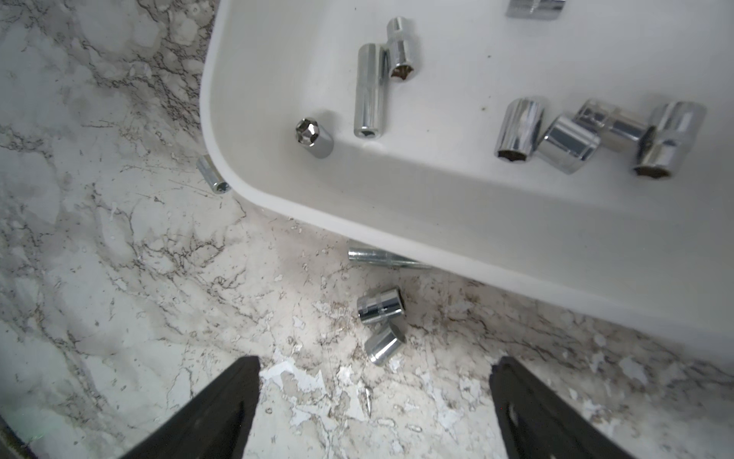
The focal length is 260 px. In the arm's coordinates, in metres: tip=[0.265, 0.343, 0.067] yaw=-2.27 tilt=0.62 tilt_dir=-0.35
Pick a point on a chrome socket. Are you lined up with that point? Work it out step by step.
Chrome socket: at (314, 139)
Going straight down, the gripper lands at: (390, 337)
Offset right in the picture ≈ -0.042 m
Offset up in the picture ≈ 0.104 m
Picture right, in the arm's axes = (cos(yaw), sin(yaw)) = (cos(-2.27), sin(-2.27)) = (-0.644, -0.765)
Picture up, in the arm's axes = (-sin(yaw), cos(yaw)) = (0.765, -0.644)
Move = offset right × picture right + offset up × picture up = -0.042 × (-0.644, -0.765) + 0.104 × (0.765, -0.644) = (0.107, -0.035) m
New position = tip + move = (0.265, 0.343) + (0.107, -0.035) = (0.372, 0.308) m
Distance to move = √(0.107² + (-0.035)²) = 0.113 m
Lined up (within 0.02 m)? 0.113 ≥ 0.02, so no
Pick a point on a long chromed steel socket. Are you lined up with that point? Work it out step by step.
Long chromed steel socket: at (523, 115)
Going straight down, the gripper lands at: (390, 337)
Offset right in the picture ≈ 0.070 m
Offset up in the picture ≈ 0.108 m
Picture right, in the arm's axes = (cos(yaw), sin(yaw)) = (cos(-2.27), sin(-2.27)) = (-0.644, -0.765)
Picture up, in the arm's axes = (-sin(yaw), cos(yaw)) = (0.765, -0.644)
Move = offset right × picture right + offset up × picture up = 0.070 × (-0.644, -0.765) + 0.108 × (0.765, -0.644) = (0.038, -0.123) m
New position = tip + move = (0.265, 0.343) + (0.038, -0.123) = (0.303, 0.220) m
Distance to move = √(0.038² + (-0.123)²) = 0.129 m
Lined up (within 0.02 m)? 0.129 ≥ 0.02, so no
